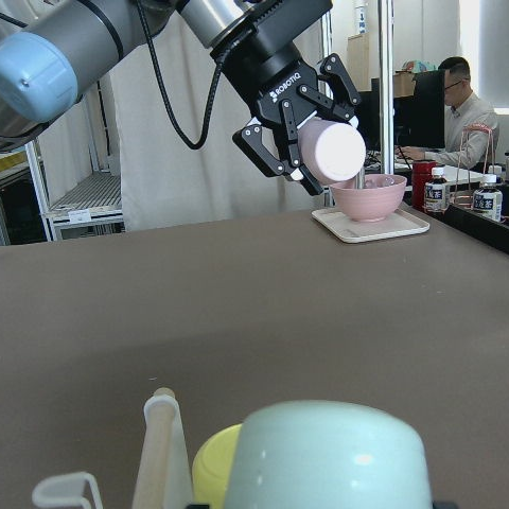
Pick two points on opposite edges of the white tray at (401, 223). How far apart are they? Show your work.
Real size ≈ 24.9 cm
Edge pixels: (323, 225), (428, 226)
Size in pixels = √((428 - 323)² + (226 - 225)²) = 105 px
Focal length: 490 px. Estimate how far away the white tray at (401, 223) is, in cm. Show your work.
Distance = focal length × real size / size in pixels = 490 × 24.9 / 105 = 116.2 cm
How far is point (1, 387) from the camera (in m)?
0.65
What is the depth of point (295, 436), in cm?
12.9
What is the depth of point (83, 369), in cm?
68.1
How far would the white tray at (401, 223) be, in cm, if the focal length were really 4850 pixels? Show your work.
Distance = focal length × real size / size in pixels = 4850 × 24.9 / 105 = 1150.1 cm
